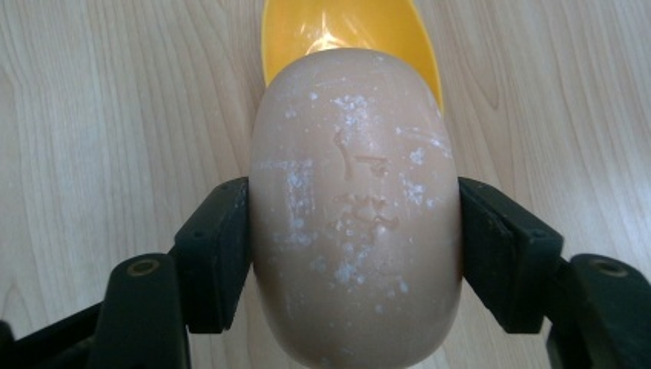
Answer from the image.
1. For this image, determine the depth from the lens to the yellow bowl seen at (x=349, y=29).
Approximately 17.2 centimetres.
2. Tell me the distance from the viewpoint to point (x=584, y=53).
Approximately 21.6 centimetres.
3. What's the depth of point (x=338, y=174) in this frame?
Approximately 6.9 centimetres.
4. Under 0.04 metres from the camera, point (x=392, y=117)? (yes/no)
No.
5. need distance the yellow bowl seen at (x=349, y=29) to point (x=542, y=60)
Approximately 13.4 centimetres.
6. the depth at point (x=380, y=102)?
Approximately 7.4 centimetres.
